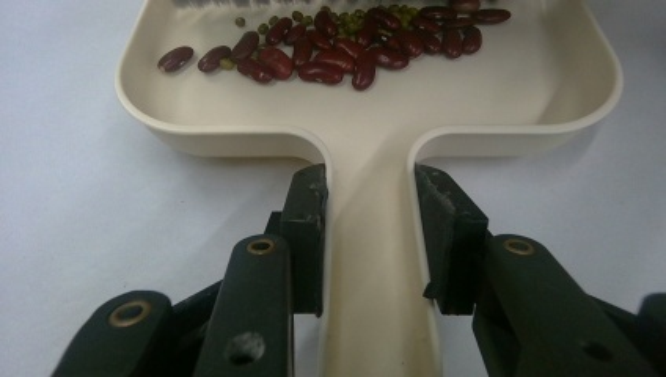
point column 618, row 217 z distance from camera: 12 centimeters.
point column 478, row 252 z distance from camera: 7 centimeters.
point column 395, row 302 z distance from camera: 9 centimeters.
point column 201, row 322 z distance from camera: 7 centimeters.
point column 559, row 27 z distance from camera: 13 centimeters.
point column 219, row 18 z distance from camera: 16 centimeters.
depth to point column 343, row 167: 11 centimeters.
